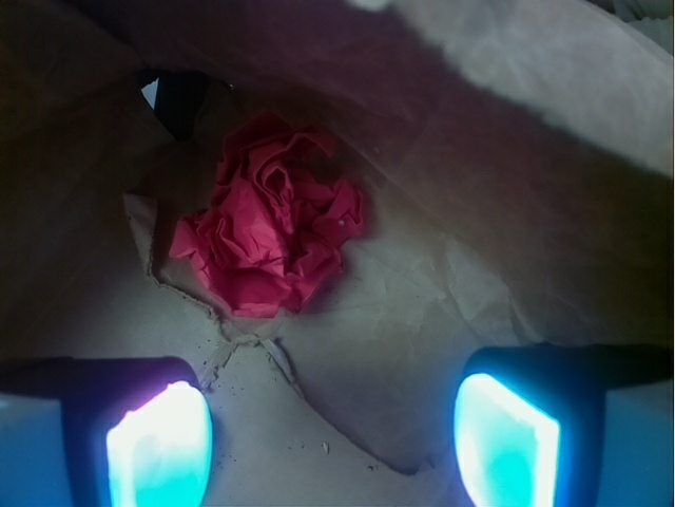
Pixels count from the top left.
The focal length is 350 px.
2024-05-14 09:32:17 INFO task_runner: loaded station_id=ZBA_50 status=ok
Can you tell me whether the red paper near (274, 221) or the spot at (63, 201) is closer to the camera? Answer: the red paper near (274, 221)
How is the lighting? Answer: The scene is dim, with overexposed bluish glows on the gripper fingers.
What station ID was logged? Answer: ZBA_50
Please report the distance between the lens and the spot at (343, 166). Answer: 12.2 cm
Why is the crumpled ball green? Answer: It isn't green; it's pinkish red.
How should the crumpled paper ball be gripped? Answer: Close the fingers gently around its sides so it isn't crushed or torn.
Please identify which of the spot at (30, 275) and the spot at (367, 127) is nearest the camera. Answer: the spot at (367, 127)
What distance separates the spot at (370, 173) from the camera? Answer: 12.6 cm
